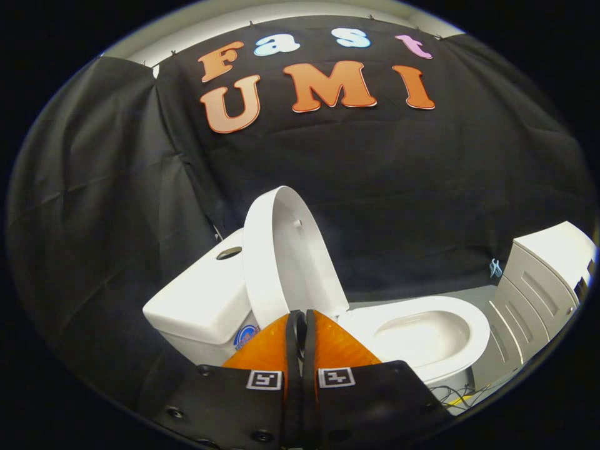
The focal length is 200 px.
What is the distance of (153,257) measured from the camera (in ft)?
2.502

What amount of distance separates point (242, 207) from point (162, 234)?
46.5 centimetres

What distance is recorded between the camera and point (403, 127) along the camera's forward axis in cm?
79.2

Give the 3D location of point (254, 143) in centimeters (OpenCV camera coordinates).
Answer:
(-22.4, -46.6, 92.7)

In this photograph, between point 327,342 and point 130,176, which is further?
point 130,176

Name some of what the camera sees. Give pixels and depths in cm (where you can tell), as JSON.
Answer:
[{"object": "toilet lid", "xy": [285, 250]}, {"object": "smooth boxy cistern", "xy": [204, 300]}, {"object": "cabinet", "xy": [539, 281]}, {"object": "wall cloth", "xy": [395, 175], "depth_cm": 88.3}]

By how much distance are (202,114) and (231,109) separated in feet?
0.618

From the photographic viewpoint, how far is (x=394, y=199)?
0.924 meters

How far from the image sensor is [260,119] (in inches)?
34.15

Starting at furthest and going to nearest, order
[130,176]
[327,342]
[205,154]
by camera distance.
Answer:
[205,154], [130,176], [327,342]

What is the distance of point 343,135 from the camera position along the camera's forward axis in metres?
0.853

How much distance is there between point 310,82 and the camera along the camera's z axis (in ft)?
2.496

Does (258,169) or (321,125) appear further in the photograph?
(258,169)

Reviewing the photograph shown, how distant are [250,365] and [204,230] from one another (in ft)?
3.569

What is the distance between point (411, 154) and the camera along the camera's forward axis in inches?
32.76

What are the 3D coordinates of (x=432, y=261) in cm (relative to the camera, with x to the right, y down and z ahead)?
(77.3, 23.6, 100.1)

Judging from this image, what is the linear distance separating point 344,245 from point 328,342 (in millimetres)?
991

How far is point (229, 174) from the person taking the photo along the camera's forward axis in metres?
1.016
